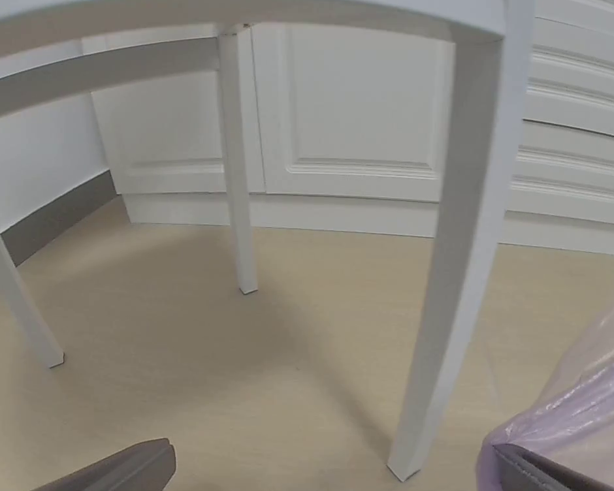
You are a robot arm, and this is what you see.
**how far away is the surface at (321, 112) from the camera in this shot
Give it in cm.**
Looking through the camera, the surface at (321, 112) is about 61.5 cm away.

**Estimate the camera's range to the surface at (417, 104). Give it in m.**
Seen from the camera, the surface at (417, 104) lies at a depth of 0.570 m.

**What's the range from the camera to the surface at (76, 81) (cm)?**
The range from the camera to the surface at (76, 81) is 29.8 cm.

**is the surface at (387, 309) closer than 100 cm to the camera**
yes

